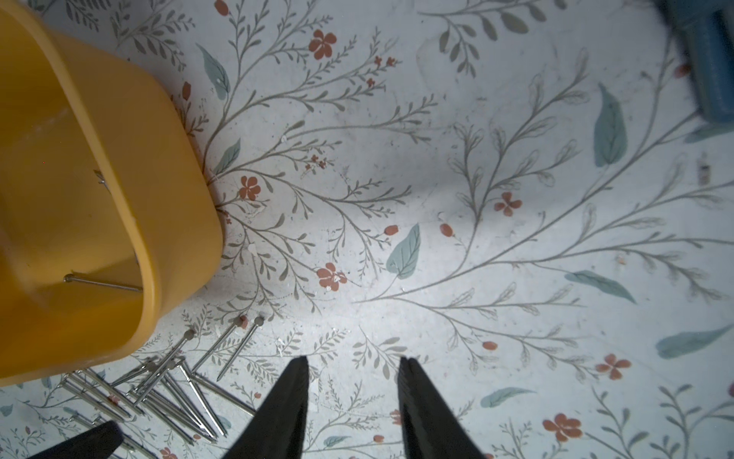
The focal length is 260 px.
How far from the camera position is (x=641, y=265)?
132 millimetres

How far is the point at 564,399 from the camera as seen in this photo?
6.08 inches

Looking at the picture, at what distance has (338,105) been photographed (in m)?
0.15

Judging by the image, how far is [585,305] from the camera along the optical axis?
14.1 centimetres

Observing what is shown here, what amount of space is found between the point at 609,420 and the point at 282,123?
25.5 centimetres

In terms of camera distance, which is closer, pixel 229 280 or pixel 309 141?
pixel 309 141

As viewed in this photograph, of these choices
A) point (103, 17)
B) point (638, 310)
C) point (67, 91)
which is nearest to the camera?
point (67, 91)

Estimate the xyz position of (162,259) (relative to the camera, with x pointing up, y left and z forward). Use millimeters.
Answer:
(-15, 90, 119)

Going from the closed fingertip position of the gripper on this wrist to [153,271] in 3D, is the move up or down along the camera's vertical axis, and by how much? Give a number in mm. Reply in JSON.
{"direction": "up", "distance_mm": 31}

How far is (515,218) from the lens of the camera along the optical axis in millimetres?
139

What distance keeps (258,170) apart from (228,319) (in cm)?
11.0

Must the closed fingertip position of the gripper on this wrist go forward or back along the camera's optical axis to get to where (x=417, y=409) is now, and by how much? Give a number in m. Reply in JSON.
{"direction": "back", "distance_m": 0.025}

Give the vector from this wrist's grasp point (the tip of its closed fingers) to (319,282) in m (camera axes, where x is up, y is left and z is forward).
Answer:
(0.015, 0.026, 0.077)

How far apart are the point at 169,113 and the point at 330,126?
3.87 inches

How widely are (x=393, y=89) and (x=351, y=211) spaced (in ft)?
0.22

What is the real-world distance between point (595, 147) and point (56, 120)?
341mm

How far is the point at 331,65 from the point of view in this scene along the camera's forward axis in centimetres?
14.3

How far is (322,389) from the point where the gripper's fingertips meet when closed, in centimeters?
11.8

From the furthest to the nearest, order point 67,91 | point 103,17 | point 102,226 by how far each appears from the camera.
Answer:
1. point 102,226
2. point 103,17
3. point 67,91

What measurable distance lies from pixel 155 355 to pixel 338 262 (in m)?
0.19

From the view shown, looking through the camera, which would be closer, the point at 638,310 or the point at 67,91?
the point at 67,91

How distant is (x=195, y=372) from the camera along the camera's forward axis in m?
0.21

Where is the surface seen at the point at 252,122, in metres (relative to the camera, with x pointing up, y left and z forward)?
(0.059, 0.064, 0.159)

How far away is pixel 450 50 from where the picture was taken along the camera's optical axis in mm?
130

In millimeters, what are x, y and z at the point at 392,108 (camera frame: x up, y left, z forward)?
(59, -20, 141)

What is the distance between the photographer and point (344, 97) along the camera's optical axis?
0.477 feet

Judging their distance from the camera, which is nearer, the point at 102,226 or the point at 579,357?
the point at 579,357
